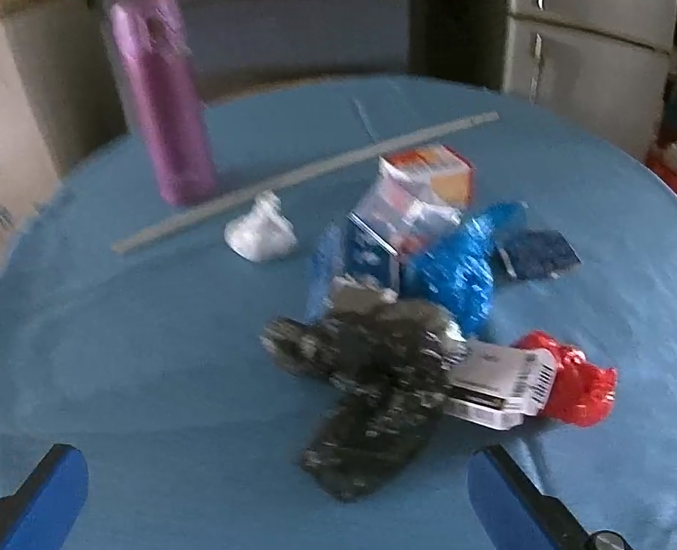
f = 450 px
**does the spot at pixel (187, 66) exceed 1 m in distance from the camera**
nope

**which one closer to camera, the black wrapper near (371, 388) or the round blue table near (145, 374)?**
the black wrapper

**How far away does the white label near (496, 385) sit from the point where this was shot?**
0.237 m

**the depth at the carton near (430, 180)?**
0.416 m

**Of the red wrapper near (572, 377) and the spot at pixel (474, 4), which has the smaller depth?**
the red wrapper near (572, 377)

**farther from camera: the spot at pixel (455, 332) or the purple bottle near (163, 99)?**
the purple bottle near (163, 99)

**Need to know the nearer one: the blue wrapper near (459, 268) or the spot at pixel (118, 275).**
the blue wrapper near (459, 268)

